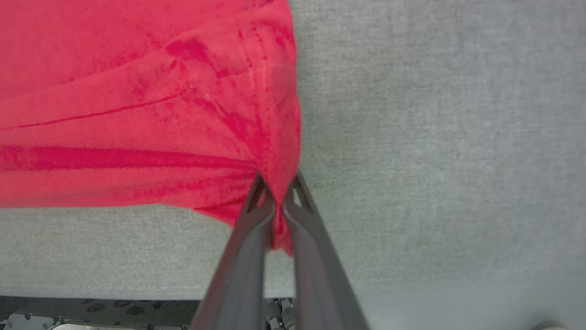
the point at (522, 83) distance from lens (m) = 0.12
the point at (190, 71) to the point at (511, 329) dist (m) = 0.21
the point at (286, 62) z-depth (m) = 0.11
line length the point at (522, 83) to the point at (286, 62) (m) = 0.11
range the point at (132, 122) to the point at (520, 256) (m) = 0.20
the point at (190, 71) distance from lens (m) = 0.11
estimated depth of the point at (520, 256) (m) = 0.14
